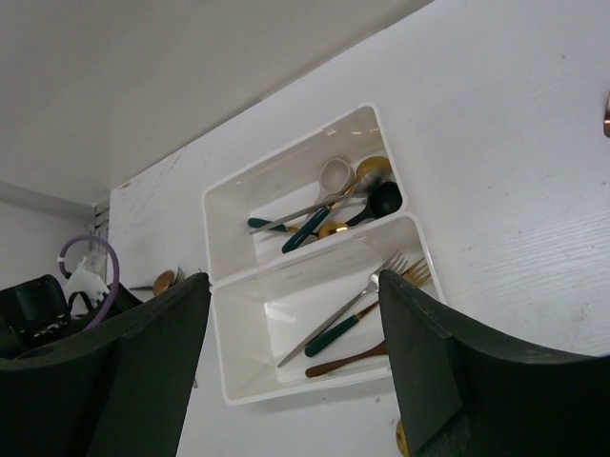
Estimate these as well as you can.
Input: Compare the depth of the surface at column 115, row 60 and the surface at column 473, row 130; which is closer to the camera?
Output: surface at column 473, row 130
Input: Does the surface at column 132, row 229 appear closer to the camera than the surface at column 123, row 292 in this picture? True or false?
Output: False.
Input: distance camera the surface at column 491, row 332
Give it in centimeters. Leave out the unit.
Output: 8
